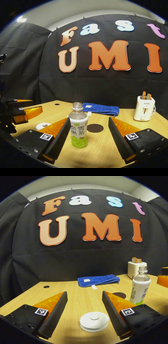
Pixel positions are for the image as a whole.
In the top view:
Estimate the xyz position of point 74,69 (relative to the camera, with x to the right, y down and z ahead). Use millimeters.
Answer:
(-90, -159, 711)

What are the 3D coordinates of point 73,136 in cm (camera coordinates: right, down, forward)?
(-3.5, 16.8, 16.6)

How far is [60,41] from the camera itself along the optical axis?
0.844 metres

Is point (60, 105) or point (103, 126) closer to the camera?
point (103, 126)

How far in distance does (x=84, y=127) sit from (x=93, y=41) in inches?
29.38

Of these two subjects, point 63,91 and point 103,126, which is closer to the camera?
point 103,126

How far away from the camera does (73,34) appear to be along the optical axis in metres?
0.755

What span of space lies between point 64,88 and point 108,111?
51.9cm

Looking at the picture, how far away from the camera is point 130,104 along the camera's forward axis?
1.668 ft

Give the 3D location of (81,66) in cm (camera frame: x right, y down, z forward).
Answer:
(-2.4, -18.3, 67.3)

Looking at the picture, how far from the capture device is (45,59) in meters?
0.947

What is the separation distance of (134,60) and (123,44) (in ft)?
0.585

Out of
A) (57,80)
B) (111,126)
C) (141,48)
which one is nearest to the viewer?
(111,126)

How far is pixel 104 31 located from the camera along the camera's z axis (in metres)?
0.562

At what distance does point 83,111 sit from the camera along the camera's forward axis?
57.0 cm

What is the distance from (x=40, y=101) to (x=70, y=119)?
0.997 m

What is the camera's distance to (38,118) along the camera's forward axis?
38.3 cm

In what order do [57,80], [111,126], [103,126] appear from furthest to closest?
[57,80] > [103,126] > [111,126]

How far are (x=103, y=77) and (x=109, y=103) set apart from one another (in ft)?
0.843

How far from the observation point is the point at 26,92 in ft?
2.500

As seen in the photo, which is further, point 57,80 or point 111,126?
point 57,80

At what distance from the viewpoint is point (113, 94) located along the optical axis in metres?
0.568

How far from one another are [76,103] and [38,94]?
0.980 metres
